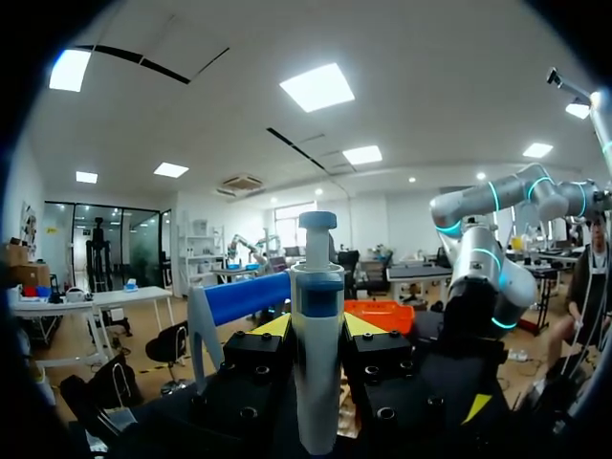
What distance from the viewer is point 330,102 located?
5.963ft

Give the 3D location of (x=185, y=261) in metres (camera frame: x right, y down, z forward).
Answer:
(-2.897, 0.485, 3.845)

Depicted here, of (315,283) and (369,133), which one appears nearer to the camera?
(315,283)

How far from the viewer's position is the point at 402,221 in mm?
5072

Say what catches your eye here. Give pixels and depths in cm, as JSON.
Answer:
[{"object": "pipette", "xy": [317, 325], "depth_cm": 7.9}]

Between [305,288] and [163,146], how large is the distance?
10.964 ft

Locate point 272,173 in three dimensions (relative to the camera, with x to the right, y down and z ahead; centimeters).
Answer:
(-90.2, -135.6, 394.5)

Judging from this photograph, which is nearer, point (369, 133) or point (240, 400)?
point (240, 400)

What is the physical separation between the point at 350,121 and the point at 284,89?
104.7 centimetres

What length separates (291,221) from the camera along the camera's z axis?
21.237 feet

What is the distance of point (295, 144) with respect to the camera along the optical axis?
111.91 inches

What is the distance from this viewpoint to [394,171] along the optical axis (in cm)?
381.5

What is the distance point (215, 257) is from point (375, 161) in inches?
166.07

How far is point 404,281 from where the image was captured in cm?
181.2

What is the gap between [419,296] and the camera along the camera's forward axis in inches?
114.42

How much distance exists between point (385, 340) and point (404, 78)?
2.267 m

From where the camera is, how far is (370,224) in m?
5.391
